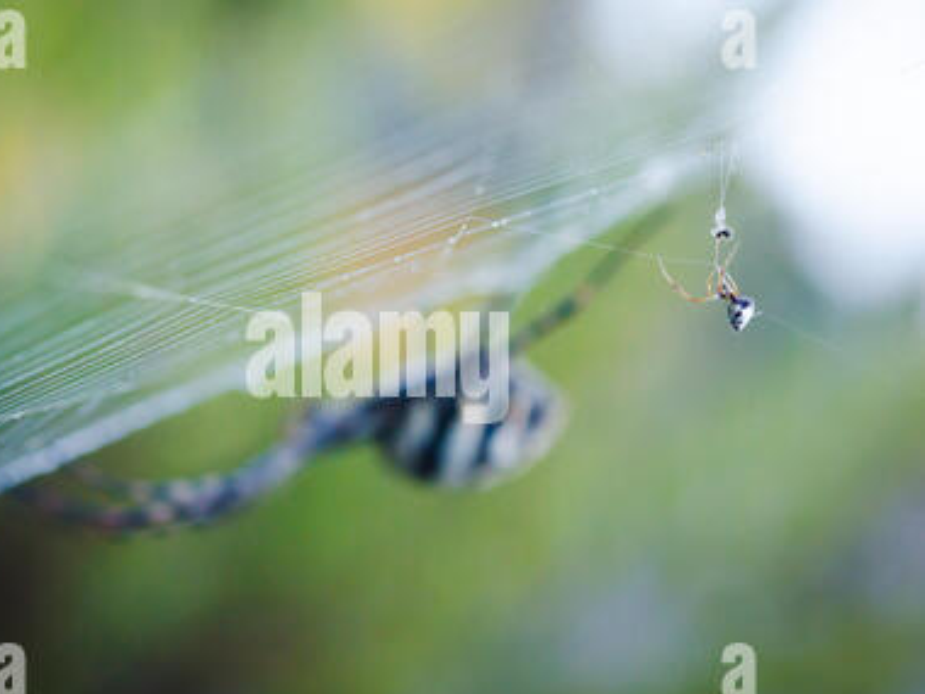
Q1. Not the pixel distance, the real one: how far is the blurred spider at (366, 422) from point (98, 644) (cm)? Just the number.
A1. 4.8

Q2. Has the blurred spider at (366, 422) got more than 6 centimetres of space between it and the camera? True or false?
A2. true

Q3. Which of point (388, 62) or point (142, 344) is the shorter distance from the camera?
A3. point (142, 344)

Q4. Depth to point (98, 644), please. Answer in cm. Just the number.
A4. 13.5

Q5. How far does point (142, 344) sit from point (388, 62) (cm)? Just the number.
A5. 5.3

Q6. Work out how far point (604, 13) is from the camera's viewpoint. Answer in cm. Just the number.
A6. 13.2

